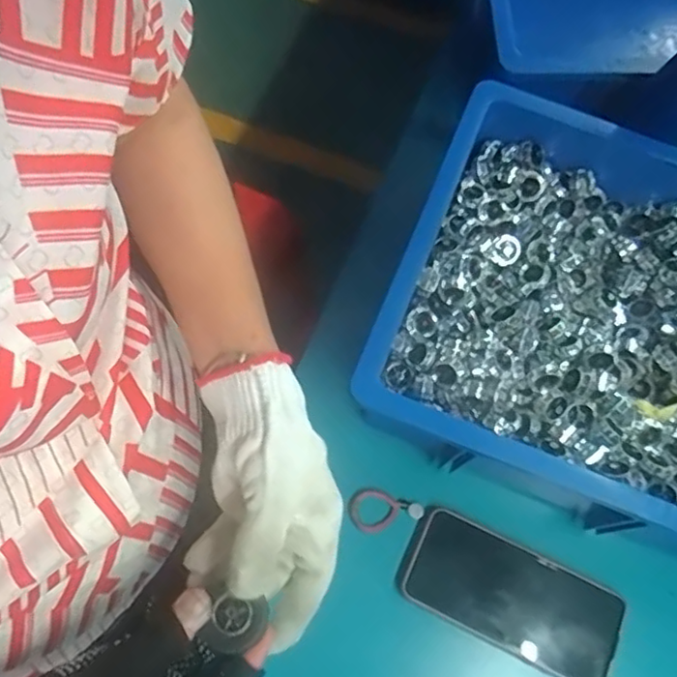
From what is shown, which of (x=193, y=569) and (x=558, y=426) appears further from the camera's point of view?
(x=558, y=426)

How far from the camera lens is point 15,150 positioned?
219 mm

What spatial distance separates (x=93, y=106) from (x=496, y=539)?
0.443m

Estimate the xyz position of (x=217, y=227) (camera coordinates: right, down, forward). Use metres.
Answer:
(-0.074, -0.067, 0.386)

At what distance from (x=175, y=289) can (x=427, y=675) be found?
0.380 m

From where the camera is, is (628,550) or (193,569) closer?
(193,569)

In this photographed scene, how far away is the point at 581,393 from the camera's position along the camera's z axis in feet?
1.647

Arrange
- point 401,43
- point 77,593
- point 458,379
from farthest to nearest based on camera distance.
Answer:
1. point 401,43
2. point 458,379
3. point 77,593

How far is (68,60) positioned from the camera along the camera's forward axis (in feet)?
0.760

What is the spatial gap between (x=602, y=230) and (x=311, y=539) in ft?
1.350

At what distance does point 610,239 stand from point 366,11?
5.431 feet

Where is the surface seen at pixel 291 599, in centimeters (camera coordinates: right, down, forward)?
(-2.8, 15.2, 36.2)

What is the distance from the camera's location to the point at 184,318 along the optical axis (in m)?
0.387

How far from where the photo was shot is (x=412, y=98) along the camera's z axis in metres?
1.924

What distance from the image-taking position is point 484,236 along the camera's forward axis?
0.566 meters

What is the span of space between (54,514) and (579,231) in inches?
20.33

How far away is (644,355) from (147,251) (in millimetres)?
419

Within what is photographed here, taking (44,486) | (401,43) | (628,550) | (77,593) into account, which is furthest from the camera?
(401,43)

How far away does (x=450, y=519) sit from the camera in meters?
0.524

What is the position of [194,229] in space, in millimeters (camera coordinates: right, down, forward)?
(-86, -64, 377)

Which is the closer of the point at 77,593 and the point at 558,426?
the point at 77,593

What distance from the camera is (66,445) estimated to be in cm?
31.2

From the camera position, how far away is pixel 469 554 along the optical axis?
51.5 cm
